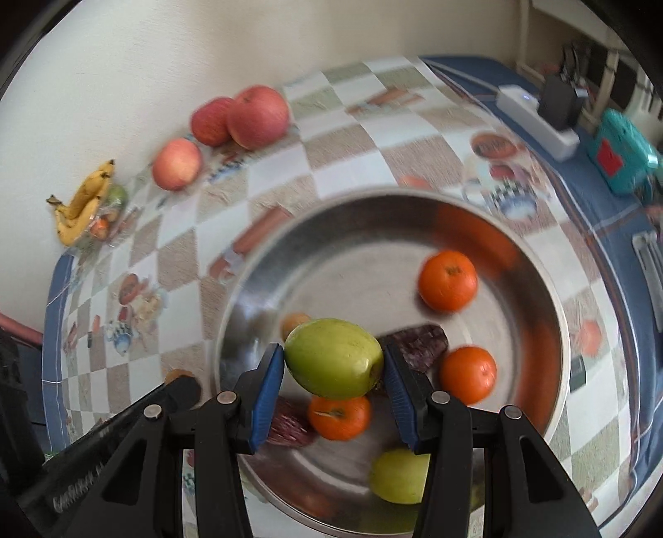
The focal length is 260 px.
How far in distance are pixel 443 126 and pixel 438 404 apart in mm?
253

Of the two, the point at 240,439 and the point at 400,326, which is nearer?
the point at 240,439

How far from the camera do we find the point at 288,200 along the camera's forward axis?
21.5 centimetres

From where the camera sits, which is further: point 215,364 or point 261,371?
point 215,364

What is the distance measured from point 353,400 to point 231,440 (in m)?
0.09

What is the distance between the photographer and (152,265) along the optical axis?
0.810 ft

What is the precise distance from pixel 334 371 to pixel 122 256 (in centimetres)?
35.9

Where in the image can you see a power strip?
(539, 119)

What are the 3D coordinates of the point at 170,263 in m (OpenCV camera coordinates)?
(-0.174, -0.023, 0.238)

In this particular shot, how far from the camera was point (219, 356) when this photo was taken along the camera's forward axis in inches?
6.12

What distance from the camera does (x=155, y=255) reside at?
0.25 m

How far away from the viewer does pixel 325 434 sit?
0.429ft

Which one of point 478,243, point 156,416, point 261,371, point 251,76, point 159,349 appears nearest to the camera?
point 156,416

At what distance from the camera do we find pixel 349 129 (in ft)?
0.77

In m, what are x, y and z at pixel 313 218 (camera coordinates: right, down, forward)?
(-0.011, -0.046, 0.174)

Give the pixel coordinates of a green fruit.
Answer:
[334,358]

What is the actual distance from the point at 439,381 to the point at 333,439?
0.07 m

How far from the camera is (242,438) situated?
6.1 centimetres

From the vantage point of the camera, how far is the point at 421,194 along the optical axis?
159 mm

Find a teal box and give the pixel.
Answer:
(621, 153)
